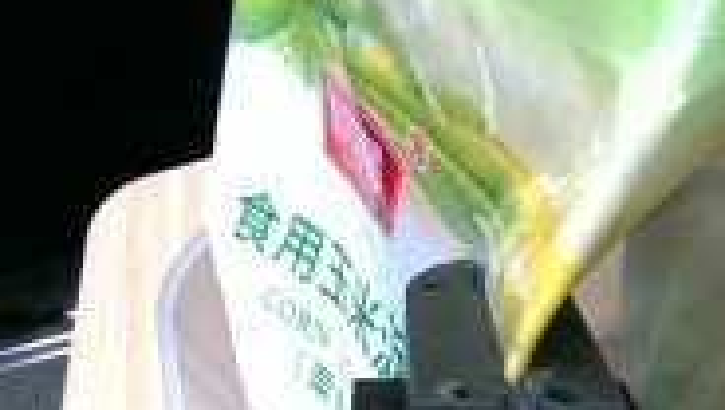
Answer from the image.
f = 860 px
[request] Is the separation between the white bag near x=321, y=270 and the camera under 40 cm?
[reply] yes
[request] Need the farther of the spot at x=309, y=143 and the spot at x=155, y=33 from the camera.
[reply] spot at x=155, y=33
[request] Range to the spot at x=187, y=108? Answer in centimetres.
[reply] 96.8
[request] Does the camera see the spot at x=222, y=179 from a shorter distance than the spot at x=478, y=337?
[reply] no
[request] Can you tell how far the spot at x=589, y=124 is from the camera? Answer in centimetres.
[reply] 8.5
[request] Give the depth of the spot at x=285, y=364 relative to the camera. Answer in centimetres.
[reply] 16.8
